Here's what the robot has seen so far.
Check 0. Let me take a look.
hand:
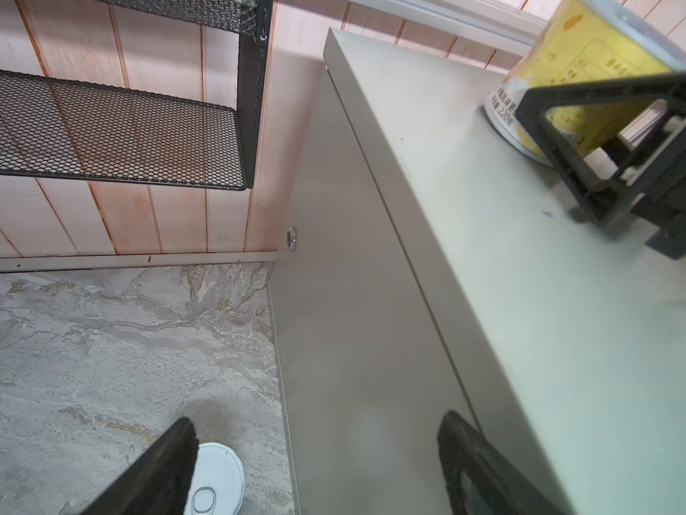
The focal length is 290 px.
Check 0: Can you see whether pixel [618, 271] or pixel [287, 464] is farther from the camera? Probably pixel [287, 464].
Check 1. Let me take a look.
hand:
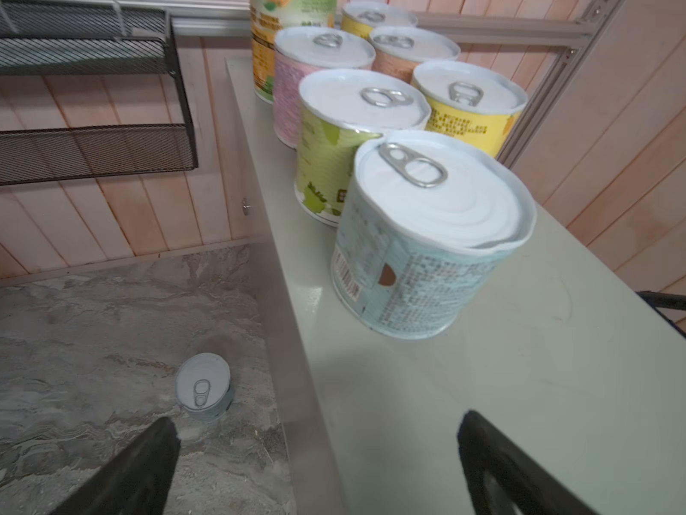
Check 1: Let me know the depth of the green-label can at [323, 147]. I'd estimate 15.7 cm.
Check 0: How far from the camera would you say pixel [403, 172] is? Somewhere near 14.0 cm.
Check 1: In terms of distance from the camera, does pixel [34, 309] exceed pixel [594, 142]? no
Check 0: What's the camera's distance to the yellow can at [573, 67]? Roughly 16.8 cm.
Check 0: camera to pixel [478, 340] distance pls Depth: 10.2 cm.
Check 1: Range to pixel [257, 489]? Close to 36.6 cm.
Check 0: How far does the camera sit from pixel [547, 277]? It's 13.2 cm away.
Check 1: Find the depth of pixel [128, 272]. Depth: 52.7 cm.
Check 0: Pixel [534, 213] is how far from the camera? That's 16.0 cm.
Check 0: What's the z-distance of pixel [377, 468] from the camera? Its depth is about 16.7 cm.
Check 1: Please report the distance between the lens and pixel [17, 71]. Its depth is about 24.4 cm.
